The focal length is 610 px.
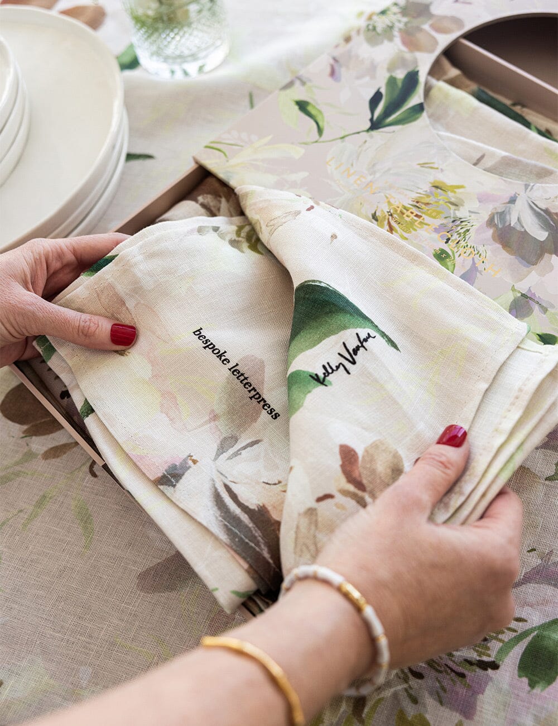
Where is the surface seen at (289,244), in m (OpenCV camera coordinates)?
(0.01, -0.09, 0.48)

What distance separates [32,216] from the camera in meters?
0.60

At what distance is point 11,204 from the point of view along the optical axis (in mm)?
609

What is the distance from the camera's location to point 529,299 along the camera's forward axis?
0.48 m

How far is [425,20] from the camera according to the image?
0.65 metres

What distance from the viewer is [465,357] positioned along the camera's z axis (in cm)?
43

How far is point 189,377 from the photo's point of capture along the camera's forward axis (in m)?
0.46

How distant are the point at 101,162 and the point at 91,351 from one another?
0.22m

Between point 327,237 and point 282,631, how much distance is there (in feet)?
0.97

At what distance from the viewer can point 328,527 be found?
38cm

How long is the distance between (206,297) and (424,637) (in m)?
0.29

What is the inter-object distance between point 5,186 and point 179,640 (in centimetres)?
47

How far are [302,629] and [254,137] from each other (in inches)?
18.2

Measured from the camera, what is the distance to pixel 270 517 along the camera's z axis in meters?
0.41

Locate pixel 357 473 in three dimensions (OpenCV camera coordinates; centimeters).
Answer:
(5, 7, 39)

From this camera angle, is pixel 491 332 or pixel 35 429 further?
pixel 35 429

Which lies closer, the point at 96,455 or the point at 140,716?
the point at 140,716

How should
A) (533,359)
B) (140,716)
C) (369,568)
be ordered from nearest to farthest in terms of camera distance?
(140,716)
(369,568)
(533,359)

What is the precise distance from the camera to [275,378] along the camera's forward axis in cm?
47

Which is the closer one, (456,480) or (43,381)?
(456,480)

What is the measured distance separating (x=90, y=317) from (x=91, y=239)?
0.29 feet

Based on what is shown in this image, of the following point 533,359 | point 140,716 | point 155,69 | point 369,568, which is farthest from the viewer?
point 155,69

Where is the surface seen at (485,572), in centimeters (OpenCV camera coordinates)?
(12, 13, 37)
